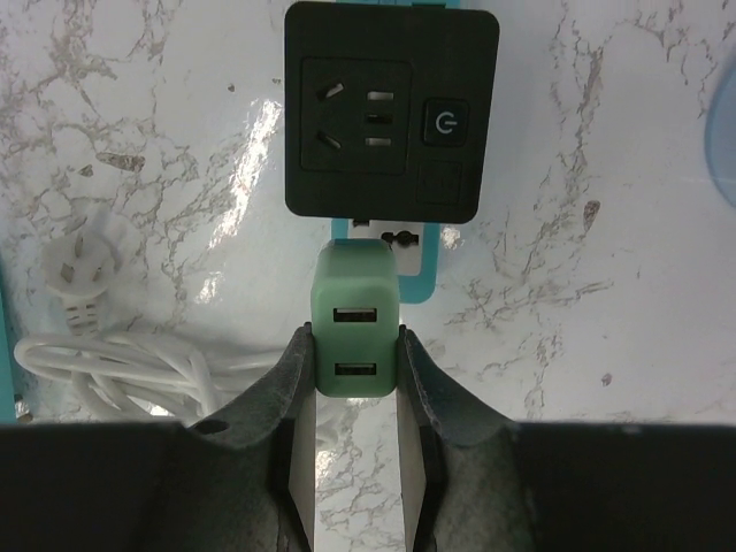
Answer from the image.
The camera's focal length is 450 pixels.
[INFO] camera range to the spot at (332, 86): 12.6 centimeters
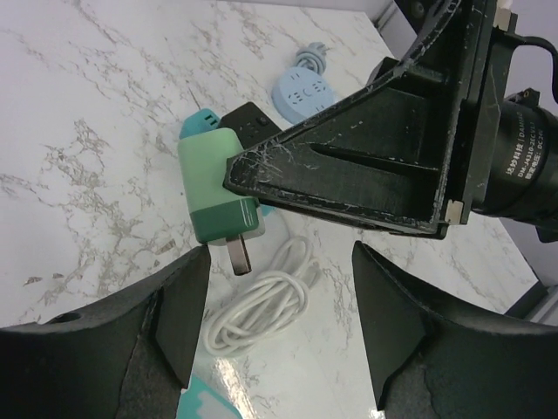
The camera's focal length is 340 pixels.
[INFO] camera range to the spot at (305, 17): 69.8 centimeters
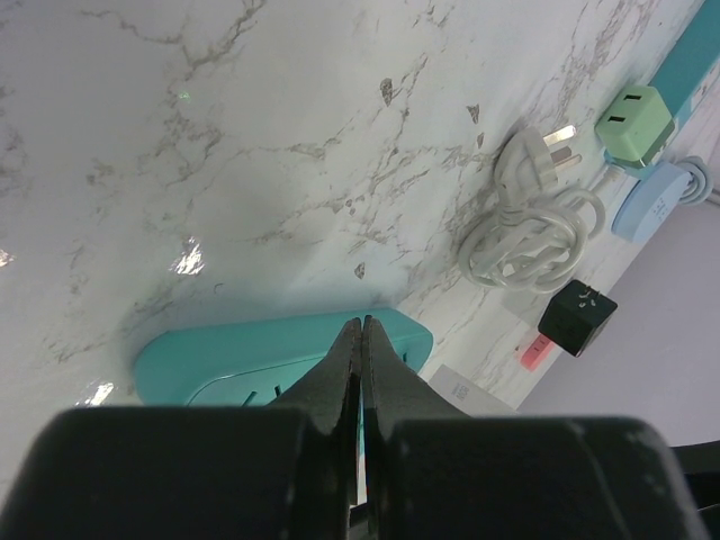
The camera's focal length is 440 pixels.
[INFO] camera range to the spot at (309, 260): 18.4 centimeters
